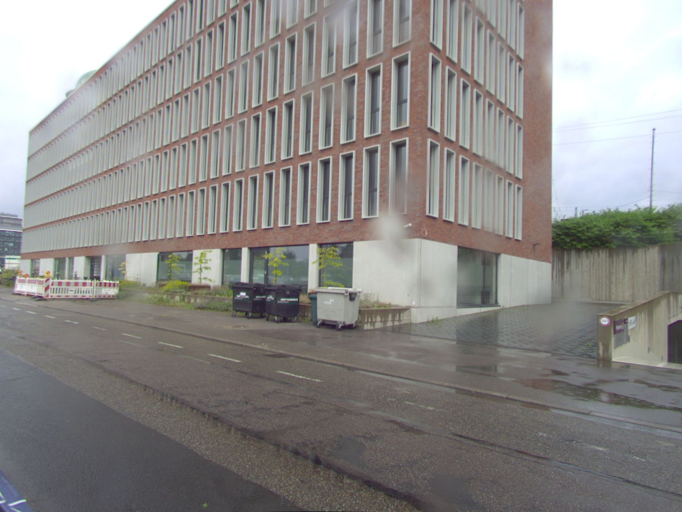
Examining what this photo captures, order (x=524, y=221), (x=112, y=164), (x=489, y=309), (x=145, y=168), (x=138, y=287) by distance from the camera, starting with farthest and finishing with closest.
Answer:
(x=112, y=164), (x=145, y=168), (x=138, y=287), (x=524, y=221), (x=489, y=309)

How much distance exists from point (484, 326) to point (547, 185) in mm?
15189

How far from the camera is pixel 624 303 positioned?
107ft

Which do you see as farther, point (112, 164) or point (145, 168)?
point (112, 164)

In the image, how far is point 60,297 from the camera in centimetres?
2527

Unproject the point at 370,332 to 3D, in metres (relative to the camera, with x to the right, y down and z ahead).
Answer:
(0.95, 2.43, 14.06)

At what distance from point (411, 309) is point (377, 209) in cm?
410

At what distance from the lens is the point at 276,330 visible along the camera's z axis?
13.9 metres

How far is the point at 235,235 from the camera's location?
24205mm

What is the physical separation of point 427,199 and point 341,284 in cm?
523

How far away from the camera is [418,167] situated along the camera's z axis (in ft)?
54.0

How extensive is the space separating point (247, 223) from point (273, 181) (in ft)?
8.73

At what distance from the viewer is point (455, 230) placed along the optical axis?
1838 centimetres

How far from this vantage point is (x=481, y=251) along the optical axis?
20.2 m

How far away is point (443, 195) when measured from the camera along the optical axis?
1765cm

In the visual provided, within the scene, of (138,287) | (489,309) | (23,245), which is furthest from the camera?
(23,245)

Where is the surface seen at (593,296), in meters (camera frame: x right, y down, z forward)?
(19.51, 3.05, 33.94)

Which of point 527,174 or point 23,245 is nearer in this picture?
point 527,174

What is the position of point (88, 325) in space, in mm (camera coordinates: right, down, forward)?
(-8194, 2177, 13378)

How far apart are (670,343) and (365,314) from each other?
1329 centimetres

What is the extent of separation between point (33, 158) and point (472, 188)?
6440 centimetres

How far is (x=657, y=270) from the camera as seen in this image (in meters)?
31.5
